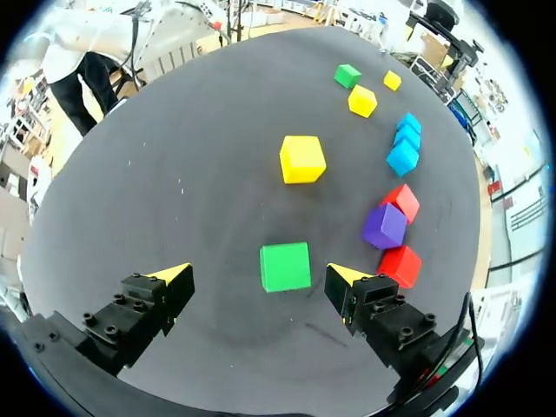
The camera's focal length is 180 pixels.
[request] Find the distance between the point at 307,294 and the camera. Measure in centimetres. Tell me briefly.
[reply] It's roughly 13.5 cm from the lens.
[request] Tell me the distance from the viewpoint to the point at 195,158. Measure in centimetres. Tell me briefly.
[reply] Maybe 16.4 cm.
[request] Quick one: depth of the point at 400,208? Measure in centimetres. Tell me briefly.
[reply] I'd say 13.8 cm.
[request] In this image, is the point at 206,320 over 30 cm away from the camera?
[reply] no
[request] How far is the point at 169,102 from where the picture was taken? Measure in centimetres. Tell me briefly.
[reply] Roughly 18.6 cm.
